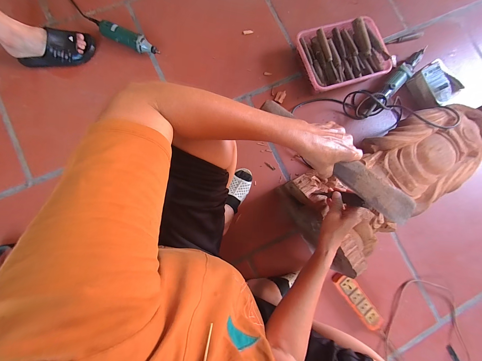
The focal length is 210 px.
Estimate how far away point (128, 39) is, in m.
0.697
